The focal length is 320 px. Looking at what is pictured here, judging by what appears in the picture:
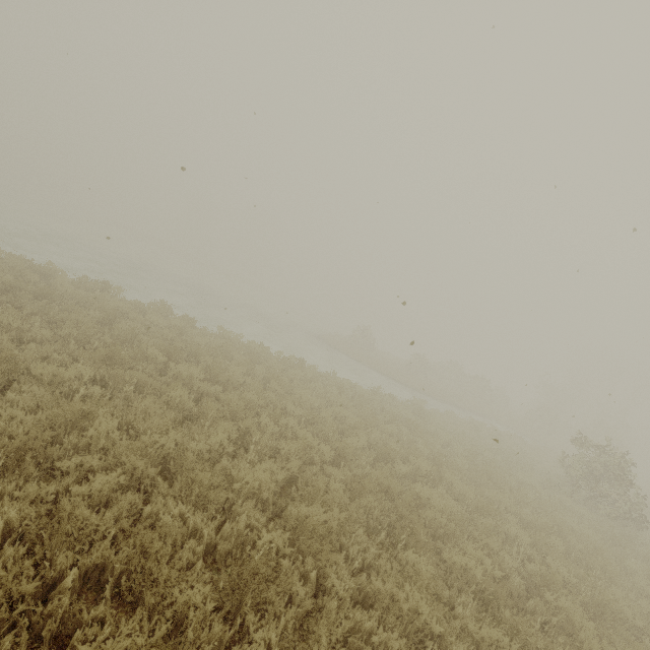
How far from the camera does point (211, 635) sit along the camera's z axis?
3.01m

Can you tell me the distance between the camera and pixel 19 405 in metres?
4.80

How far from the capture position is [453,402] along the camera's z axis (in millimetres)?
27672

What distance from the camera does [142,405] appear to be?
543 centimetres

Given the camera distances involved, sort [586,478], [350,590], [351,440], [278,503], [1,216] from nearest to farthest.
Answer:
[350,590] → [278,503] → [351,440] → [586,478] → [1,216]

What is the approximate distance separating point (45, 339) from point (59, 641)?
248 inches

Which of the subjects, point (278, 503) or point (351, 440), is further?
point (351, 440)

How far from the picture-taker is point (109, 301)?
11.1 m

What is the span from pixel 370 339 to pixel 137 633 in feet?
101

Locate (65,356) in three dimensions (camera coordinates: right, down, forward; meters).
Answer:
(-5.30, 0.65, 6.64)

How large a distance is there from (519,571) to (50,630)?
765cm

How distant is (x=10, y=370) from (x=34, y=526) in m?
3.86

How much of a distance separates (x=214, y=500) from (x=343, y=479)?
302cm

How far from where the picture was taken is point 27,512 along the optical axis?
3398mm

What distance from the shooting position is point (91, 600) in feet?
10.3

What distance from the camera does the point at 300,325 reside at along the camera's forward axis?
3481 cm

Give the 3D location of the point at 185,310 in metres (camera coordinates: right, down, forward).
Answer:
(-7.77, -0.82, 18.09)

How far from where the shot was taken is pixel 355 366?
24625 millimetres

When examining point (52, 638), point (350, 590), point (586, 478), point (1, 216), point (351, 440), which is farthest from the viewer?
point (1, 216)

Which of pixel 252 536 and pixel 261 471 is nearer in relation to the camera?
pixel 252 536

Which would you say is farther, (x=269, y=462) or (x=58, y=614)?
(x=269, y=462)
